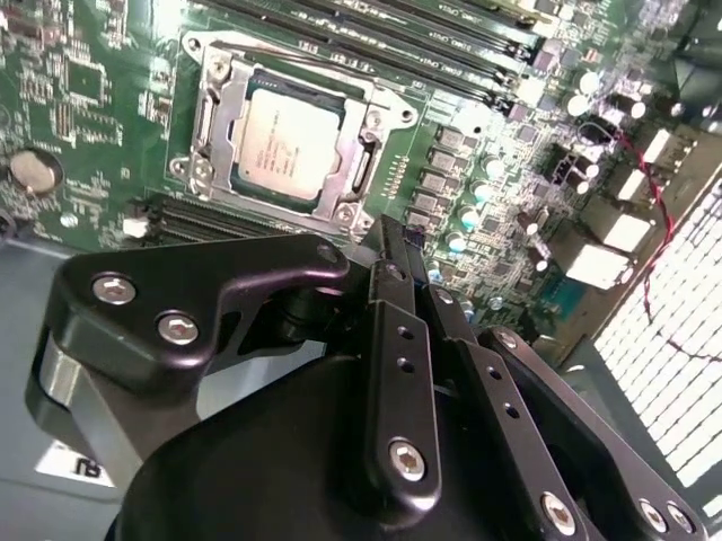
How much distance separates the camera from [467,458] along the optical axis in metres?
0.08

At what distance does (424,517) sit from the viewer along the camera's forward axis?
64 millimetres

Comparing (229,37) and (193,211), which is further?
(193,211)

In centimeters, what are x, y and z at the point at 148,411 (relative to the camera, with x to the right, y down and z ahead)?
(-3.2, 2.2, 6.8)

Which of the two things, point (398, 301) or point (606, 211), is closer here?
point (398, 301)

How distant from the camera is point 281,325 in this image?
0.352 feet

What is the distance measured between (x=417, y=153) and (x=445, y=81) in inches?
1.30

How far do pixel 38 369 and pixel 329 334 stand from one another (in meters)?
0.06

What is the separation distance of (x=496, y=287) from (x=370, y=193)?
0.285ft

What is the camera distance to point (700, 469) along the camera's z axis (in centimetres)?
14.4

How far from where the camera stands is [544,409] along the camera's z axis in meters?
0.10

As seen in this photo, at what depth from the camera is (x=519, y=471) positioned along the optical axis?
0.227 ft

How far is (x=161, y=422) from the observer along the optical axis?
6.7 cm

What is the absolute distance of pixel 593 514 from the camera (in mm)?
83

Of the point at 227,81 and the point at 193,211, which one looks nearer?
the point at 227,81

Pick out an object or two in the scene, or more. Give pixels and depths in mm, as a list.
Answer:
- cpu cover (363, 158): 202 mm

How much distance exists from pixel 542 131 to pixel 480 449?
0.16 metres

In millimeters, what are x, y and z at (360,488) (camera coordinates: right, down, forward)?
(0, 30, 61)
